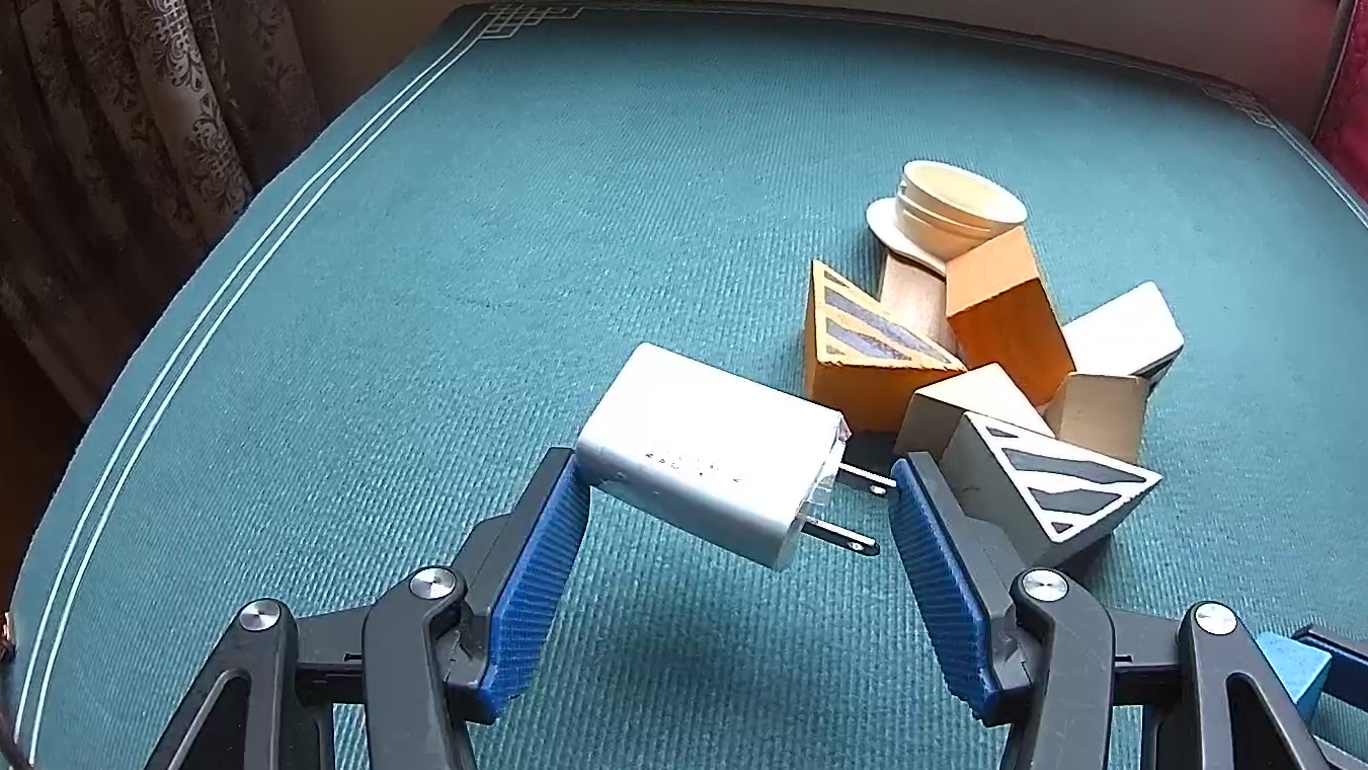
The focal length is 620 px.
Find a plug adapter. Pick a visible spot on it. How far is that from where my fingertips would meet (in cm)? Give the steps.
Where the fingertips would meet: at (733, 460), depth ≈ 13.1 cm
Plug adapter: at (731, 460), depth ≈ 10.7 cm
Forward = object depth - fingertip depth = 10.7 - 13.1 = -2.4 cm
Right of the fingertips ≈ 0.0 cm
Down from the fingertips ≈ -0.6 cm
Distance = sqrt(forward^2 + right^2 + down^2) = sqrt((-2.4)^2 + 0.0^2 + (-0.6)^2) = 2.5 cm
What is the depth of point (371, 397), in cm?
17.9
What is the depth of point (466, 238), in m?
0.239
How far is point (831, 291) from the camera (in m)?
0.176
